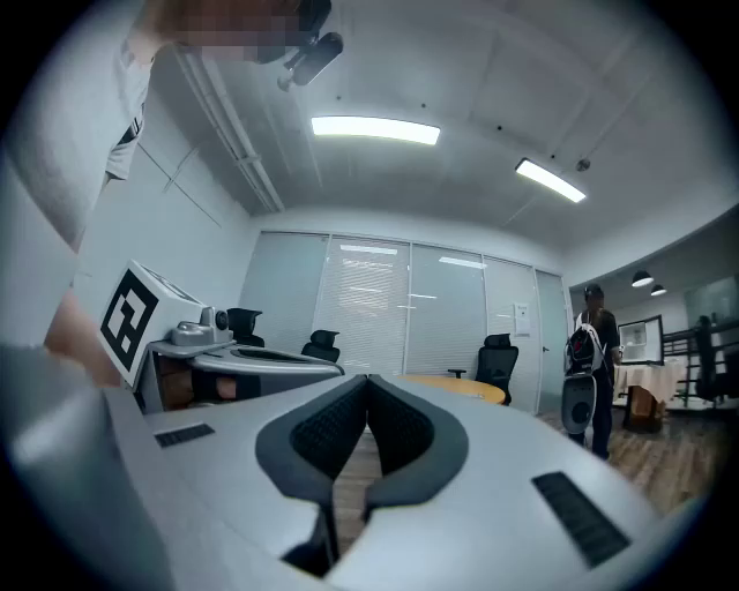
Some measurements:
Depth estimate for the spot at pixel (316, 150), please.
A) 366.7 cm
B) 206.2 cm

B

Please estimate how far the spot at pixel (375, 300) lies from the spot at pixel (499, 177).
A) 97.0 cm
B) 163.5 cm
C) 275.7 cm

C

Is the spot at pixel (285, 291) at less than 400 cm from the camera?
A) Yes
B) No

A

